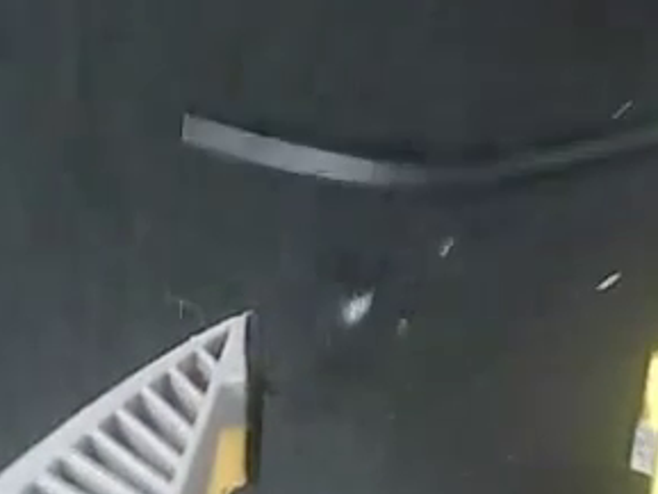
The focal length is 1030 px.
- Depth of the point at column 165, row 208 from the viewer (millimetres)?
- roughly 238mm
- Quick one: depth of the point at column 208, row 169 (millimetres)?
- roughly 235mm
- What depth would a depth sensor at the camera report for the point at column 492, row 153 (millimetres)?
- roughly 231mm
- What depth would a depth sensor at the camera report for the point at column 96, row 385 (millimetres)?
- roughly 247mm
